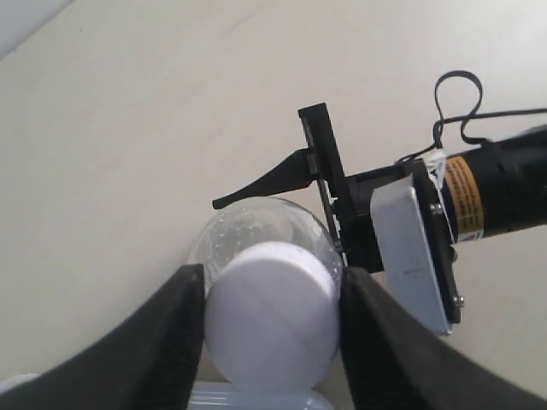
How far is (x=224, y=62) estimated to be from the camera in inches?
14.94

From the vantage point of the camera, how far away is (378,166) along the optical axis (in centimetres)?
35.4

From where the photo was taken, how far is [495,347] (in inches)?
12.62

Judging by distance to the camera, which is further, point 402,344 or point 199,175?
point 199,175

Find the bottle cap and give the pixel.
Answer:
(269, 329)

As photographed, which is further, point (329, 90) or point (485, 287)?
point (329, 90)

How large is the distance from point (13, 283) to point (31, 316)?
29mm

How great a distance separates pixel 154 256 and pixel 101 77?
0.167 metres

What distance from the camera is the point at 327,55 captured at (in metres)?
0.383

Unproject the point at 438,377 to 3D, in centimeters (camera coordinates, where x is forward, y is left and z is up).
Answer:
(6.8, -2.7, -3.1)

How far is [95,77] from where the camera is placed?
1.219ft

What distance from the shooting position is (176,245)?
33.1 cm

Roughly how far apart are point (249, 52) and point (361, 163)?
5.60 inches

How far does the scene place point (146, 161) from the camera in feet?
1.152

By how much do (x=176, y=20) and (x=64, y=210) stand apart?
7.72 inches

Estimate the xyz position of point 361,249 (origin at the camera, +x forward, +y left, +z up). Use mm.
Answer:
(248, -53, -38)

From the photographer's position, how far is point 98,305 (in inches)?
12.45

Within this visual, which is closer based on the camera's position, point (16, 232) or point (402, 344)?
point (402, 344)
